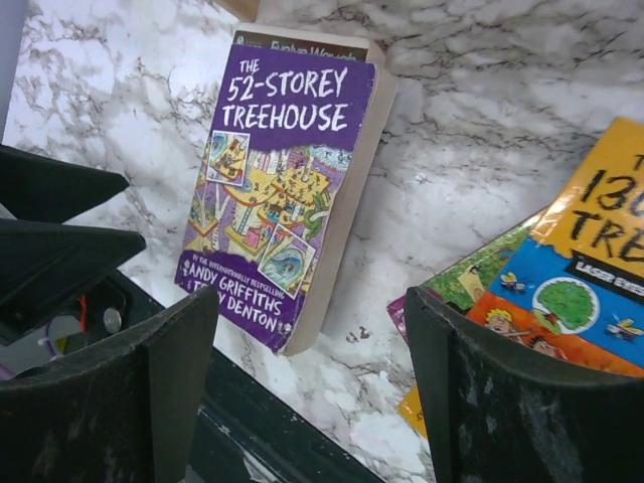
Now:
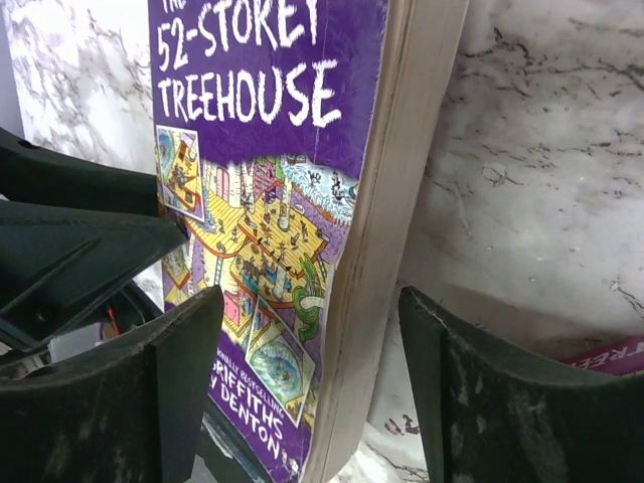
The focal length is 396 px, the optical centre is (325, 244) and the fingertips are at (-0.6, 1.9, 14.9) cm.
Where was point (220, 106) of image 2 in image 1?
[272, 120]
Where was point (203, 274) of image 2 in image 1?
[232, 220]
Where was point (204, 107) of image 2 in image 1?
[259, 121]
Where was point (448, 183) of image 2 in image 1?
[397, 182]
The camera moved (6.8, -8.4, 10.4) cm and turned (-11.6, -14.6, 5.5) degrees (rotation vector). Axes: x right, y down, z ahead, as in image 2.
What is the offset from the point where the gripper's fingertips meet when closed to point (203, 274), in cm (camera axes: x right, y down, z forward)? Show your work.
Match in image 1: (232, 220)
Lens distortion: small
With the camera's turn undone = (232, 220) rotated by (11.6, 14.6, -5.5) degrees = (328, 143)
Parallax in y = 143 - 274 = -131 px
Pixels from centre = 143 - 244 = -101 px
Depth = (focal length × move down - pixels from centre × move ahead) / parallax = (396 × (-8.4) - (-101) × 10.4) / (-131) = (-3326.4 - (-1050.4)) / (-131) = -2276 / (-131) = 17.4 cm
Right of the camera = (x - centre x) × depth / focal length = (203 - 325) × 17.4 / 396 = -5.4 cm
Down from the camera = (y - centre y) × depth / focal length = (274 - 244) × 17.4 / 396 = 1.3 cm
From the fingertips = (right, down, depth) - fingertips = (-5.4, 1.3, 17.4) - (-0.6, 1.9, 14.9) = (-4.8, -0.6, 2.5) cm
If I closed now, would that point be between the fingertips? no
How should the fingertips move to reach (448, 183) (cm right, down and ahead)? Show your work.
Match in image 1: (397, 182)
Lens distortion: small
With the camera's turn undone = (397, 182) rotated by (11.6, 14.6, -5.5) degrees = (505, 73)
Parallax in y = 73 - 183 = -110 px
Pixels from centre = 73 - 244 = -171 px
Depth = (focal length × move down - pixels from centre × move ahead) / parallax = (396 × (-8.4) - (-171) × 10.4) / (-110) = (-3326.4 - (-1778.4)) / (-110) = -1548 / (-110) = 14.1 cm
Right of the camera = (x - centre x) × depth / focal length = (448 - 325) × 14.1 / 396 = 4.4 cm
Down from the camera = (y - centre y) × depth / focal length = (183 - 244) × 14.1 / 396 = -2.2 cm
From the fingertips = (right, down, depth) - fingertips = (4.4, -2.2, 14.1) - (-0.6, 1.9, 14.9) = (5.0, -4.1, -0.8) cm
If I closed now, would that point be between the fingertips? no
